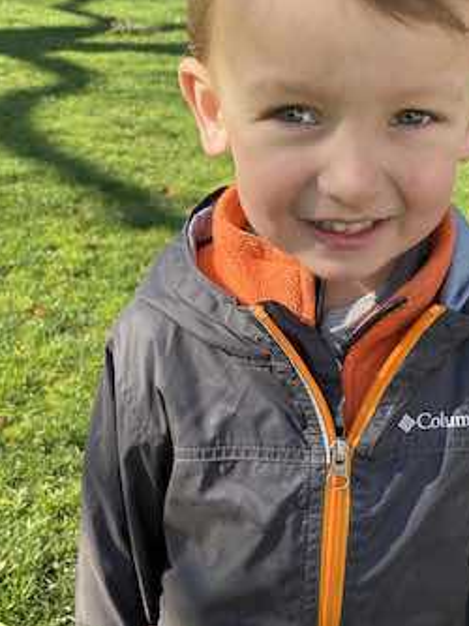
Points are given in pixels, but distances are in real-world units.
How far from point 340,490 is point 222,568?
0.77ft

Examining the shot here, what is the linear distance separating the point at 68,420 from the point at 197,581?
2.27 meters

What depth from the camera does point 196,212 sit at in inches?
63.4

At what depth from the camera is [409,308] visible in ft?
4.64

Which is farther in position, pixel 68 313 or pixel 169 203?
pixel 169 203

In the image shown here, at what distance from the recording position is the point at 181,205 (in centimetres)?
596

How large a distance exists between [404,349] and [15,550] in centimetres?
199

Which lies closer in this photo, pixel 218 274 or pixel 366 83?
pixel 366 83

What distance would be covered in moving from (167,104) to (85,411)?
5153 mm

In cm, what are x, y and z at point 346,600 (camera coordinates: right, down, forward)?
(17, 45, 146)

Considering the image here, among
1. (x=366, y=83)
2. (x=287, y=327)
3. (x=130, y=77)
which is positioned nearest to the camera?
(x=366, y=83)

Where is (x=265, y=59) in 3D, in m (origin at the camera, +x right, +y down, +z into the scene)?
(0.04, -0.31, 1.21)

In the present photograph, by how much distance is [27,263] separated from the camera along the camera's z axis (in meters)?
5.01

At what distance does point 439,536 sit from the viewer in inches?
57.3

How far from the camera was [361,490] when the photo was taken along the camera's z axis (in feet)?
4.70

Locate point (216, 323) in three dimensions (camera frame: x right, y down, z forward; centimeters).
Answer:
(-3, 2, 142)

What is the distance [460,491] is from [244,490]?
330mm

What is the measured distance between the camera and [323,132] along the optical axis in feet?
4.05

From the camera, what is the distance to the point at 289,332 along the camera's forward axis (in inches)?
55.6

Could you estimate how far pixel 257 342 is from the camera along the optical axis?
1.41 m

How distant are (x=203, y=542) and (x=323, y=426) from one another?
28cm

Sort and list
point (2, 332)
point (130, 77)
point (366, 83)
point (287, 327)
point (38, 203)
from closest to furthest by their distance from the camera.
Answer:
1. point (366, 83)
2. point (287, 327)
3. point (2, 332)
4. point (38, 203)
5. point (130, 77)
